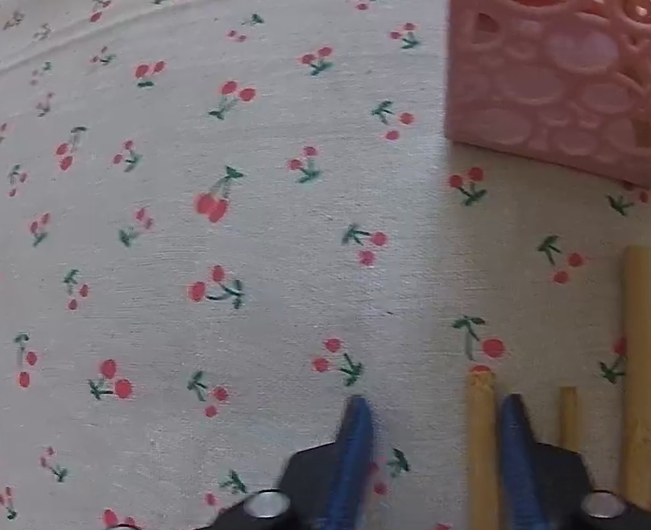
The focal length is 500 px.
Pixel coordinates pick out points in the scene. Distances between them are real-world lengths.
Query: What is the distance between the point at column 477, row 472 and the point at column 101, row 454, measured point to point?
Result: 4.4 inches
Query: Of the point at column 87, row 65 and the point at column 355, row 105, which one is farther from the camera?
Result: The point at column 87, row 65
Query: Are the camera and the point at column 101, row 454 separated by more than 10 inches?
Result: No
